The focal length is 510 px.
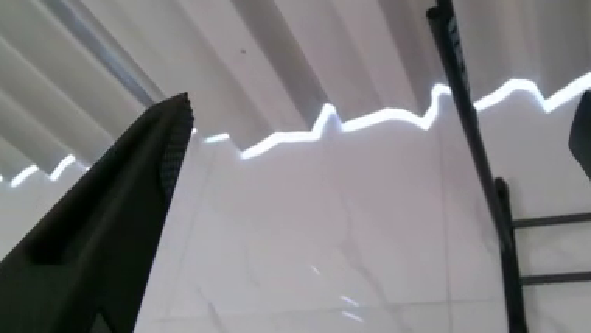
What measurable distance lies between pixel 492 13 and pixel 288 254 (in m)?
0.826

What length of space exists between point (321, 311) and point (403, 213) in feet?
1.065

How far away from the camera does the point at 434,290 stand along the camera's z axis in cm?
119.7

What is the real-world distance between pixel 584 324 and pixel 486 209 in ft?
1.090

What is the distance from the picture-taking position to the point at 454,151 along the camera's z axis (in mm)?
1343

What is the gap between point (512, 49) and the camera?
1.252 m

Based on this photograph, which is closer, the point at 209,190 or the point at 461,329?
the point at 461,329

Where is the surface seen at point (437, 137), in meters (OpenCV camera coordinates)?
(0.399, -0.081, 1.385)

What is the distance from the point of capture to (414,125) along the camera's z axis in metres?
1.431

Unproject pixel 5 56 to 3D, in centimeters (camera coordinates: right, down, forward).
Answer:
(-87.2, -33.5, 157.5)

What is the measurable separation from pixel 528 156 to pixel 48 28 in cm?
137.0

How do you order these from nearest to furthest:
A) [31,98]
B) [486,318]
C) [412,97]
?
[486,318]
[412,97]
[31,98]

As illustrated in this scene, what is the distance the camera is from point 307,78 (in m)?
1.450

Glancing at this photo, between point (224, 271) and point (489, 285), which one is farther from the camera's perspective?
point (224, 271)

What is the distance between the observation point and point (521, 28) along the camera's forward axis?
47.04 inches

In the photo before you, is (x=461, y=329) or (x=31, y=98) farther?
(x=31, y=98)

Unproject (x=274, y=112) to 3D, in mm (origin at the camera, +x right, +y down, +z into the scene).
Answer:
(-61, -164, 1528)

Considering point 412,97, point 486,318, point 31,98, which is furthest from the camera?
point 31,98

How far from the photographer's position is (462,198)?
4.194 ft

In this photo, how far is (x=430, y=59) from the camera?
4.399ft

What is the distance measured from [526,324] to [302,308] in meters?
0.533

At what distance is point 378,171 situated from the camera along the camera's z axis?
1421 millimetres

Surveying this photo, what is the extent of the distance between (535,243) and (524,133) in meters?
0.302
